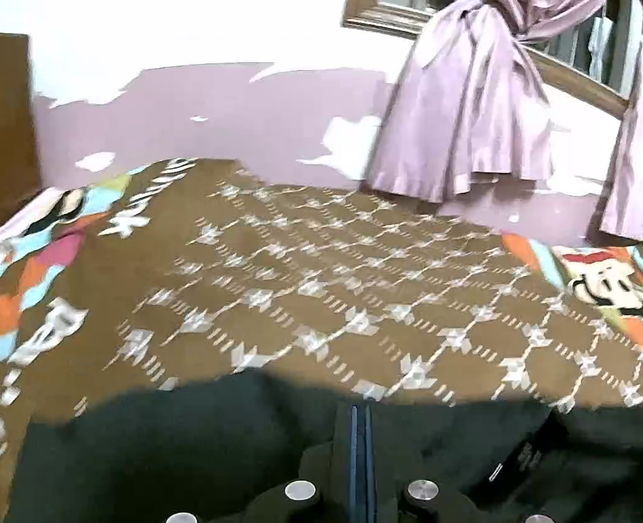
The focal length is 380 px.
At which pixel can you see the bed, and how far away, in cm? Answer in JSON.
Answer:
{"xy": [353, 296], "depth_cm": 42.0}

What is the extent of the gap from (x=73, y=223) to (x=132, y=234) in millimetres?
184

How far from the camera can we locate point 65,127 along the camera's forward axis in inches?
33.54

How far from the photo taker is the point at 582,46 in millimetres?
838

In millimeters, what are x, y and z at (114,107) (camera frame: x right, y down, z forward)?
(-551, -425, 849)

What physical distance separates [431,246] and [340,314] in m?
0.36

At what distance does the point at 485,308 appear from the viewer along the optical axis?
1.383 ft

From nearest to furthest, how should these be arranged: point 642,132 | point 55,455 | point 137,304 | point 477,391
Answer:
point 55,455 → point 477,391 → point 137,304 → point 642,132

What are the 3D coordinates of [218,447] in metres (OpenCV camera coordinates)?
(-0.054, 0.092, 0.171)

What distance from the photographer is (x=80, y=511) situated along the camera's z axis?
0.11 m

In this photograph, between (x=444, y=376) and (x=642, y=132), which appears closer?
(x=444, y=376)

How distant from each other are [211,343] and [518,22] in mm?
1051

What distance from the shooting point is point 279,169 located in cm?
94.2

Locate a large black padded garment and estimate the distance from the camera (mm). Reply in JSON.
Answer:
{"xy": [155, 458], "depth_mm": 154}

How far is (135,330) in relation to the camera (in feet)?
1.02

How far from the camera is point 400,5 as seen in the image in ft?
2.69

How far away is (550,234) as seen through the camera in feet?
3.31

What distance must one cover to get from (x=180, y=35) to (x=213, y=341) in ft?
2.78

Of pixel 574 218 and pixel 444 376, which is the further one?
pixel 574 218
